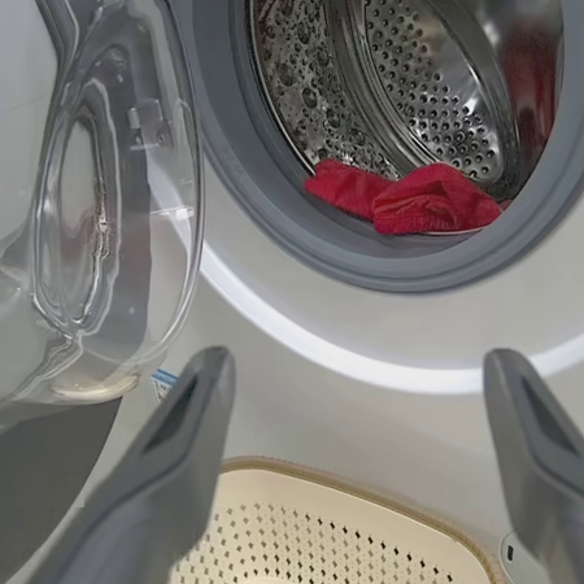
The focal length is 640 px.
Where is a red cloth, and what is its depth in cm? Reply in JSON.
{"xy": [434, 201], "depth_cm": 49.5}
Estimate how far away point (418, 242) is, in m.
0.48
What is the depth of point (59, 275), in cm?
25.3
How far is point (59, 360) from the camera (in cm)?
25.3
